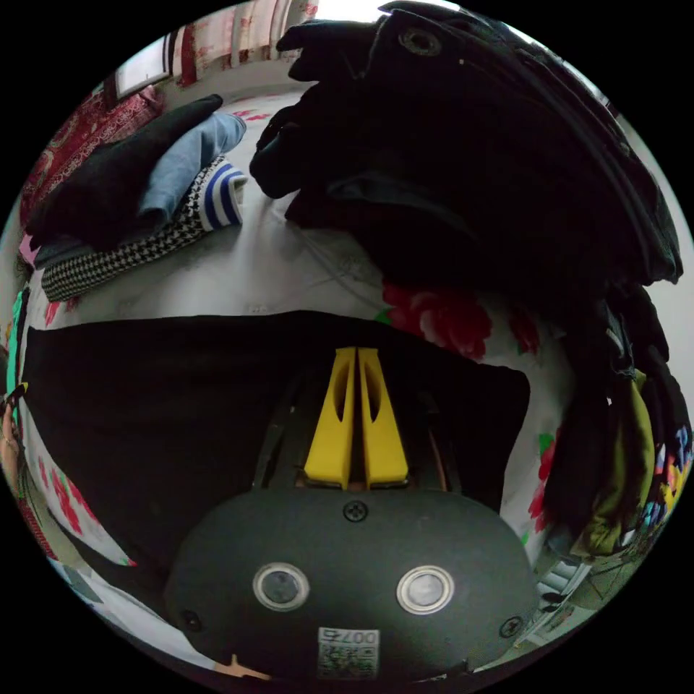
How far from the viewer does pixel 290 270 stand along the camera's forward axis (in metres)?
0.206

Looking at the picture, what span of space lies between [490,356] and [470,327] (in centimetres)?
4.5

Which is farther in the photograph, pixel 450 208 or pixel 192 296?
pixel 192 296

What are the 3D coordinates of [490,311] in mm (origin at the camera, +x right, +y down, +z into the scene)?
(196, -61, 235)

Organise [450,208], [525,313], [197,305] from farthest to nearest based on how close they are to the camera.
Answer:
1. [525,313]
2. [197,305]
3. [450,208]

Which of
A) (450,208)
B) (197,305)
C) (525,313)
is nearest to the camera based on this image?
(450,208)

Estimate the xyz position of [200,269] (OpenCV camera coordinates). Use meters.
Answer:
(-0.175, -0.102, 0.190)

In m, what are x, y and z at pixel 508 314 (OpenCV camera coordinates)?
(0.237, -0.060, 0.241)

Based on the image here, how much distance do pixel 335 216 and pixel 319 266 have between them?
60mm

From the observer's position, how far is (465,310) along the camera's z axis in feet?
0.746

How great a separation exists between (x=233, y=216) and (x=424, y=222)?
212mm

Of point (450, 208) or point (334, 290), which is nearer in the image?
point (450, 208)

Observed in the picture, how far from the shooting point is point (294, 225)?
220 millimetres

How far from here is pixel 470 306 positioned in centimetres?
23.0

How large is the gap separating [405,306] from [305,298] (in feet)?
0.357

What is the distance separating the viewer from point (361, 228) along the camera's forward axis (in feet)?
0.633

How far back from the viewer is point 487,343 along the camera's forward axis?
222 mm

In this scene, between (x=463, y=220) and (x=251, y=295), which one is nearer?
(x=463, y=220)

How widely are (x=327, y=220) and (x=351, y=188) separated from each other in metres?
0.055

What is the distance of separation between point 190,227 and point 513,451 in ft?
1.600

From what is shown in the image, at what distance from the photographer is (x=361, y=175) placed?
0.460 feet

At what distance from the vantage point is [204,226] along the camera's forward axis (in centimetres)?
17.2

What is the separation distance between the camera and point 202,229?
174 mm
